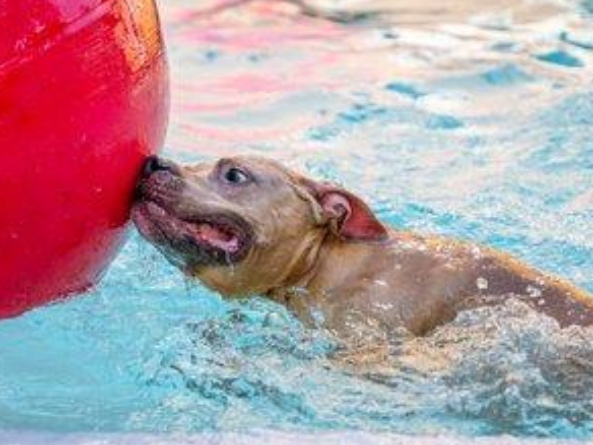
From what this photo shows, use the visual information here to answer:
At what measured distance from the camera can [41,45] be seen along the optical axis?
415cm

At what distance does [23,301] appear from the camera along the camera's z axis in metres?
4.41

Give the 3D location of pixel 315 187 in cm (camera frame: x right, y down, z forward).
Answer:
(5, -9, 536)

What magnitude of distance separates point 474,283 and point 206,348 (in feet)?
2.34

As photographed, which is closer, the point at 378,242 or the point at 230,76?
the point at 378,242

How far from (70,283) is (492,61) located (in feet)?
15.2

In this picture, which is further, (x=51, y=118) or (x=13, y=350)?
(x=13, y=350)

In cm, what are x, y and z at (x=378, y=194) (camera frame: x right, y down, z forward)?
(29, -10, 730)

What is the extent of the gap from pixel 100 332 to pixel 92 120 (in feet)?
4.68

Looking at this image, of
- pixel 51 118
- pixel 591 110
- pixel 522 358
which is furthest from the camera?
pixel 591 110

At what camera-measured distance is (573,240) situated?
22.6ft

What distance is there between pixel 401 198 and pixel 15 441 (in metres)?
3.44

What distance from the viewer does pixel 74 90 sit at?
166 inches

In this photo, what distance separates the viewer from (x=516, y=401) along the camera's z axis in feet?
16.1

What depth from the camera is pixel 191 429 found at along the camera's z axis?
192 inches

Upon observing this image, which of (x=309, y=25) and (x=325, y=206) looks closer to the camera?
(x=325, y=206)

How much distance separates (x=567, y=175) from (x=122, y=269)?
218cm

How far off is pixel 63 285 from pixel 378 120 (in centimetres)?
377

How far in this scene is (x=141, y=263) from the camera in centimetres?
609

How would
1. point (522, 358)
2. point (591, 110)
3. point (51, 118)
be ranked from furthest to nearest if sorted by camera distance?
point (591, 110)
point (522, 358)
point (51, 118)

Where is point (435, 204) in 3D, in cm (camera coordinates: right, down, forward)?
(48, -6, 716)

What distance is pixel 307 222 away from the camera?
5.28m

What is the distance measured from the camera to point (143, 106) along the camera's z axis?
4.45 metres
